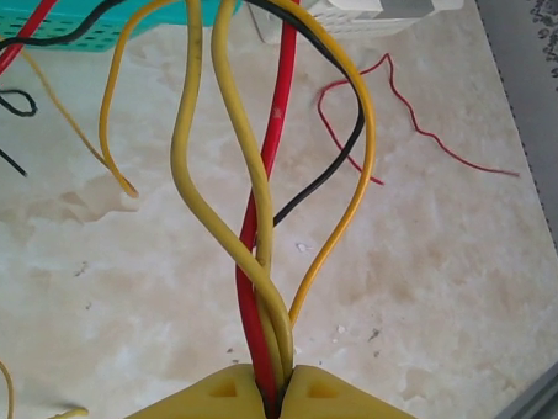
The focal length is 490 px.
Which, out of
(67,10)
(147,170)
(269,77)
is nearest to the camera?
(67,10)

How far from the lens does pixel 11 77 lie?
10.87 inches

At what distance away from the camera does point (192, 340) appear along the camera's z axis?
1.003ft

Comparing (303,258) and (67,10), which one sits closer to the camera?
(67,10)

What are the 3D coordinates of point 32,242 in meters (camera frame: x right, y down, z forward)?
(-0.136, 0.018, 0.262)

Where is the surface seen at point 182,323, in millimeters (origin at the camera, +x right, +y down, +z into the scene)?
(-61, 72, 304)

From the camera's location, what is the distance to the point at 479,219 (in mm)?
552

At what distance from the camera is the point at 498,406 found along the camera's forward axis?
0.490m

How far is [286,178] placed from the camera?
38.7 cm

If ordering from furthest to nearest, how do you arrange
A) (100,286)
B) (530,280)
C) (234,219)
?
1. (530,280)
2. (234,219)
3. (100,286)

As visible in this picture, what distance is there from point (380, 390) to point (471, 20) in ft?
1.695

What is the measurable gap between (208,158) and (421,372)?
0.877 ft

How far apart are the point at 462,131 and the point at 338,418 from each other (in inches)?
21.97

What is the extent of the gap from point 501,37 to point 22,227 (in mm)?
727

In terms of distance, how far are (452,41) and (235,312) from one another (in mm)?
472

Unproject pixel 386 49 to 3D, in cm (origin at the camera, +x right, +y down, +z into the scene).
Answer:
(11.4, -16.9, 51.9)

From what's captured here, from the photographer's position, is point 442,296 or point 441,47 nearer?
point 442,296

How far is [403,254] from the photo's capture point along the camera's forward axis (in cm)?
45.4

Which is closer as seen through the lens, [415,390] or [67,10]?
[67,10]

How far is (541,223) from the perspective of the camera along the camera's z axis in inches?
25.46

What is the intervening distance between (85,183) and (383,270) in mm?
263

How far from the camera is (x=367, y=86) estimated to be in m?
0.483

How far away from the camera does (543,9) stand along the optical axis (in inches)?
27.21
